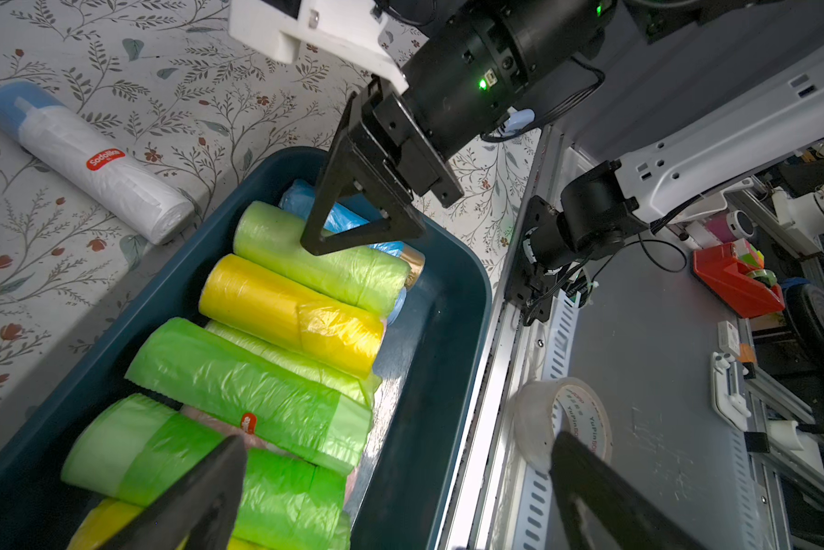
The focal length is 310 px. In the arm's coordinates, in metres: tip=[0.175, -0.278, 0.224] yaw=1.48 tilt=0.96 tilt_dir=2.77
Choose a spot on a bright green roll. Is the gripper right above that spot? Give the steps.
Bright green roll: pixel (358, 275)
Where the gripper would land: (328, 438)
Error right in the image ≈ 0.013 m
Error up in the image ≈ 0.108 m
Image right, in the arm's axes = (cos(yaw), sin(yaw)) = (cos(1.48), sin(1.48)) = (0.091, 0.996)
Image up, in the arm's axes = (-sin(yaw), cos(yaw)) = (-0.996, 0.091)
Move = error right * image right + error up * image up = 0.013 * (0.091, 0.996) + 0.108 * (-0.996, 0.091) = (-0.106, 0.023) m
New position = tip + move = (0.175, -0.278) + (-0.106, 0.023) = (0.069, -0.255) m
Length of the move = sqrt((-0.106)^2 + 0.023^2) = 0.108 m
Lined up (within 0.02 m)? 0.108 >= 0.02, so no
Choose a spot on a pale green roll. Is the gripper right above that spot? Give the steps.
Pale green roll: pixel (355, 388)
Where the gripper would land: (328, 438)
Error right in the image ≈ 0.023 m
Error up in the image ≈ 0.032 m
Image right, in the arm's axes = (cos(yaw), sin(yaw)) = (cos(1.48), sin(1.48)) = (0.091, 0.996)
Image up, in the arm's axes = (-sin(yaw), cos(yaw)) = (-0.996, 0.091)
Move = error right * image right + error up * image up = 0.023 * (0.091, 0.996) + 0.032 * (-0.996, 0.091) = (-0.030, 0.026) m
New position = tip + move = (0.175, -0.278) + (-0.030, 0.026) = (0.145, -0.252) m
Length of the move = sqrt((-0.030)^2 + 0.026^2) = 0.040 m
Lined up (within 0.02 m)? 0.040 >= 0.02, so no
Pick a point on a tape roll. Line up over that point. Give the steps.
Tape roll: pixel (566, 394)
Where the gripper would land: (328, 438)
Error right in the image ≈ 0.288 m
Error up in the image ≈ 0.038 m
Image right, in the arm's axes = (cos(yaw), sin(yaw)) = (cos(1.48), sin(1.48)) = (0.091, 0.996)
Image up, in the arm's axes = (-sin(yaw), cos(yaw)) = (-0.996, 0.091)
Move = error right * image right + error up * image up = 0.288 * (0.091, 0.996) + 0.038 * (-0.996, 0.091) = (-0.012, 0.290) m
New position = tip + move = (0.175, -0.278) + (-0.012, 0.290) = (0.163, 0.012) m
Length of the move = sqrt((-0.012)^2 + 0.290^2) = 0.290 m
Lined up before the move (within 0.02 m)? 0.290 >= 0.02, so no
